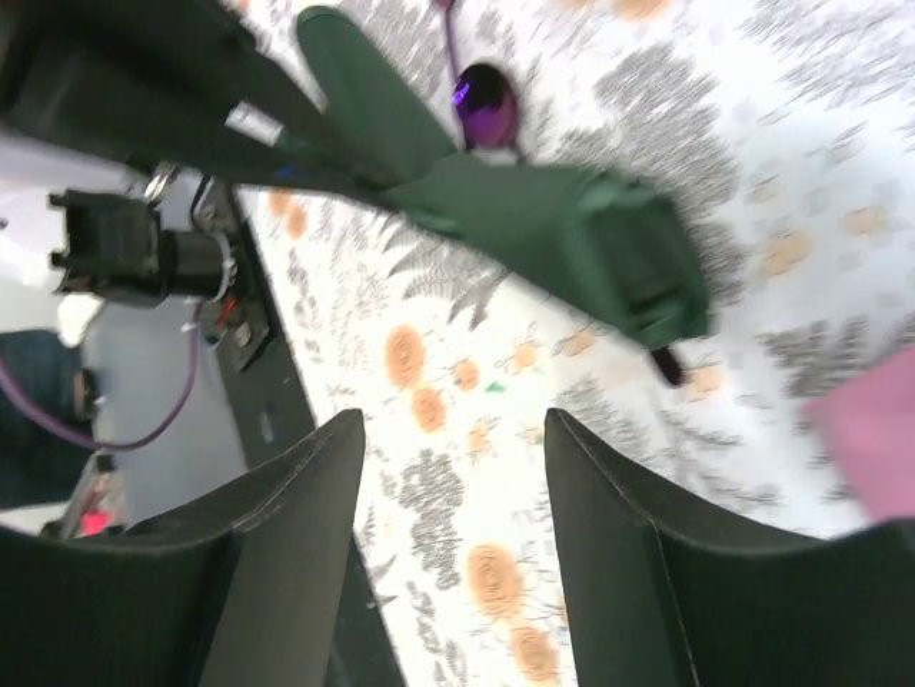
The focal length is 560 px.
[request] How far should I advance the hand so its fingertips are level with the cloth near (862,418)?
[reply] The approach depth from the fingertips to the cloth near (862,418) is about 2.0 cm.
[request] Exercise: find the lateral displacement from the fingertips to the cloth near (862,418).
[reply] Lining my fingers up with the cloth near (862,418) takes a sideways move of 13.6 cm right.
